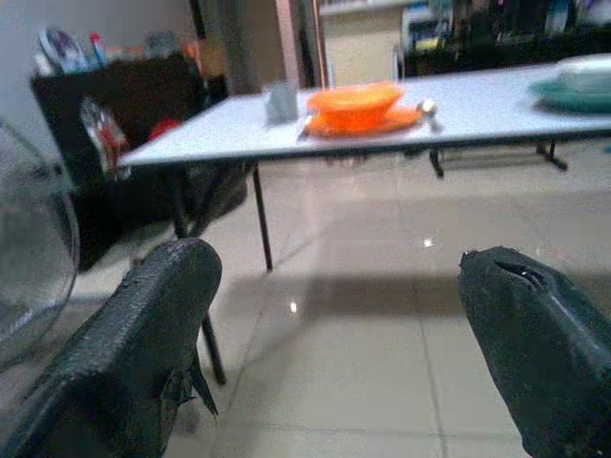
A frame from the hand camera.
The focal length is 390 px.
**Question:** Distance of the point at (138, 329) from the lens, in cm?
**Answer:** 6.3 cm.

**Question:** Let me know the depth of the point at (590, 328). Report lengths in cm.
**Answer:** 6.4 cm.

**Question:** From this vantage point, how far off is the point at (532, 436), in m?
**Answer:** 0.071 m.

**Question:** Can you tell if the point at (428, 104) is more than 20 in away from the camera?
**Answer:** Yep.

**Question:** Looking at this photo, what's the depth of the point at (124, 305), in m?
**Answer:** 0.068 m.

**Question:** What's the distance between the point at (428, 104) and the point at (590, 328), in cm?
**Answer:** 75.2 cm.

